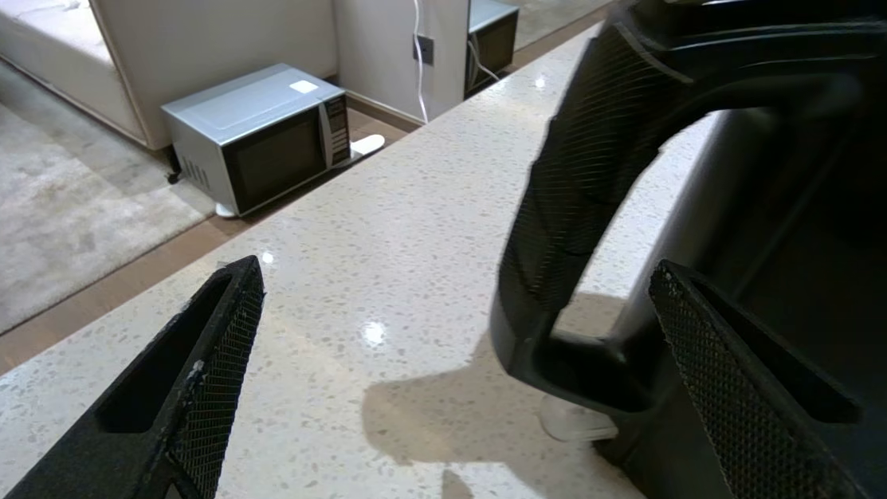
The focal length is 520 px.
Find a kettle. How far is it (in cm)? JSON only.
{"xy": [751, 373], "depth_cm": 8.3}
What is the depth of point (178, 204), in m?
1.630
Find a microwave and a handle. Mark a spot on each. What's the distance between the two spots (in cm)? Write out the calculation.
Microwave: at (258, 128), depth ≈ 144.9 cm
Handle: at (680, 62), depth ≈ 9.9 cm
Gap in the image plane ≈ 64.3 cm
Depth gap = 144.9 - 9.9 = 135.0 cm
Straight-line distance = √(gap in the image plane² + depth gap²) = √(64.3² + 135.0²) = 149.5 cm
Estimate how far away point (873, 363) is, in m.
0.138
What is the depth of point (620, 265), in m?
0.308
